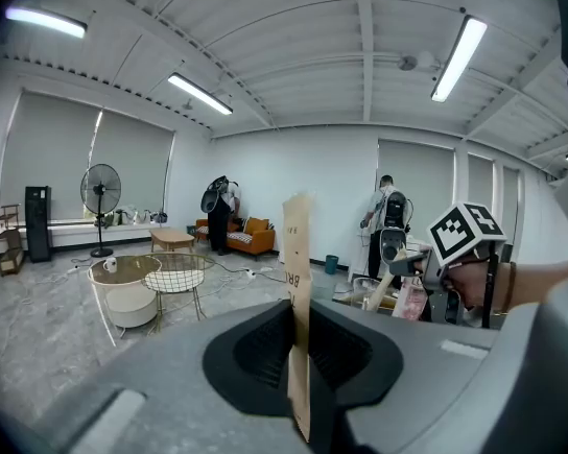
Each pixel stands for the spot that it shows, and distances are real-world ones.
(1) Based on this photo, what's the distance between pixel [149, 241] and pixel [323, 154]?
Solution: 4.04 m
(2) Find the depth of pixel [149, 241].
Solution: 2.88 m
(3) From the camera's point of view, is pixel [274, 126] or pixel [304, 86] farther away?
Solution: pixel [274, 126]
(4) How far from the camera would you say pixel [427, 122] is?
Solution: 1.79 m
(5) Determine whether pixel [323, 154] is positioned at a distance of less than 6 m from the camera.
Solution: yes
